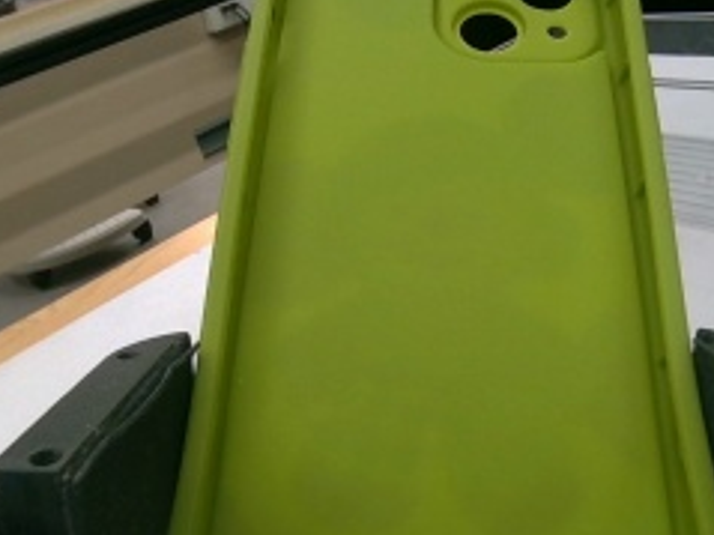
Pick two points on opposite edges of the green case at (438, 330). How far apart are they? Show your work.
Physical span: about 6.8 cm
Edge pixels: (204, 330), (685, 330)
Apparent span = 685 - 204 = 481 px
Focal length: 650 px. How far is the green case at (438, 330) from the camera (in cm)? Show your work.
Distance = focal length * physical span / apparent span = 650 * 6.8 / 481 = 9.2 cm
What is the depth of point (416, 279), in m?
0.10
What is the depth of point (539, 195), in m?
0.10
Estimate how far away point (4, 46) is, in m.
1.16
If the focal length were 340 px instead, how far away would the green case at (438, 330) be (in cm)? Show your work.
Distance = focal length * physical span / apparent span = 340 * 6.8 / 481 = 4.8 cm
